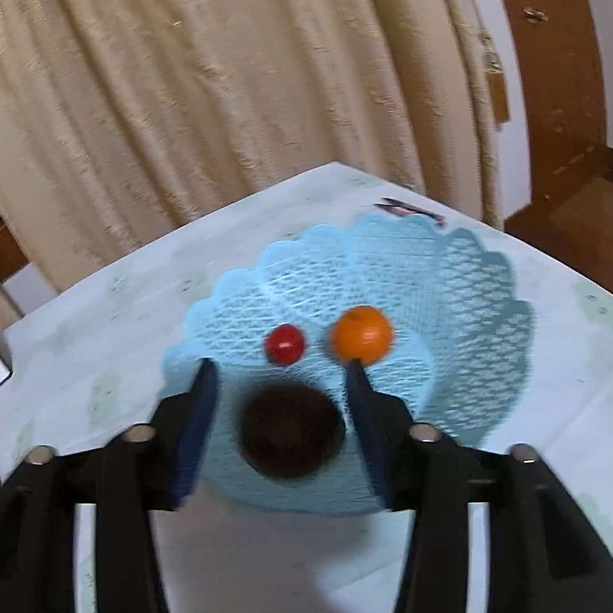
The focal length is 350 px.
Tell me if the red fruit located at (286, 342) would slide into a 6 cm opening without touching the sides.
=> yes
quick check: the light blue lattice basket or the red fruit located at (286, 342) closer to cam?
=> the light blue lattice basket
